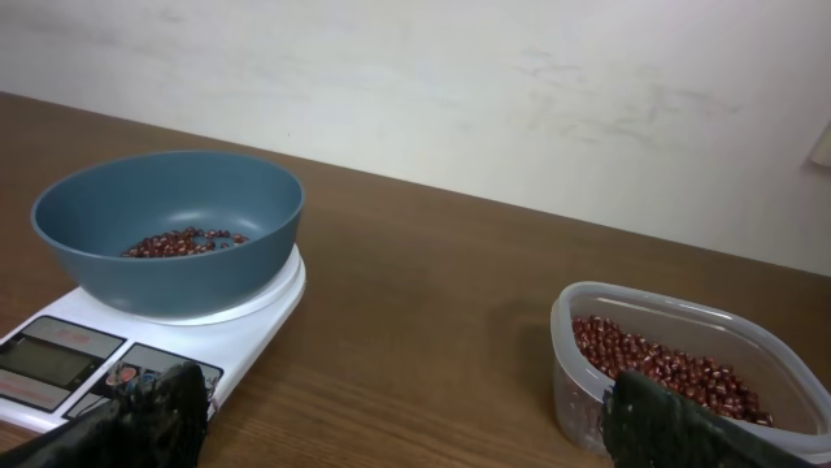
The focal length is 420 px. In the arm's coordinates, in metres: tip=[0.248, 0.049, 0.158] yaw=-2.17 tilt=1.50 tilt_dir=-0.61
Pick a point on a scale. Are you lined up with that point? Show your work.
Scale: at (82, 338)
Spot straight below the gripper: below the image
Error right in the image ≈ -0.204 m
Error up in the image ≈ 0.141 m
Image right, in the arm's axes = (cos(yaw), sin(yaw)) = (cos(-2.17), sin(-2.17)) = (-0.564, -0.826)
Image up, in the arm's axes = (-sin(yaw), cos(yaw)) = (0.826, -0.564)
Move = error right × image right + error up × image up = -0.204 × (-0.564, -0.826) + 0.141 × (0.826, -0.564) = (0.232, 0.089) m
New position = tip + move = (0.248, 0.049) + (0.232, 0.089) = (0.480, 0.138) m
Distance to move = √(0.232² + 0.089²) = 0.248 m
Lined up (within 0.02 m)? 0.248 ≥ 0.02, so no
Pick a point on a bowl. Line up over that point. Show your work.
Bowl: at (136, 196)
Spot straight below the gripper: below the image
Error right in the image ≈ -0.219 m
Error up in the image ≈ 0.249 m
Image right, in the arm's axes = (cos(yaw), sin(yaw)) = (cos(-2.17), sin(-2.17)) = (-0.564, -0.826)
Image up, in the arm's axes = (-sin(yaw), cos(yaw)) = (0.826, -0.564)
Move = error right × image right + error up × image up = -0.219 × (-0.564, -0.826) + 0.249 × (0.826, -0.564) = (0.329, 0.040) m
New position = tip + move = (0.248, 0.049) + (0.329, 0.040) = (0.577, 0.089) m
Distance to move = √(0.329² + 0.040²) = 0.331 m
Lined up before moving (within 0.02 m)? 0.331 ≥ 0.02, so no
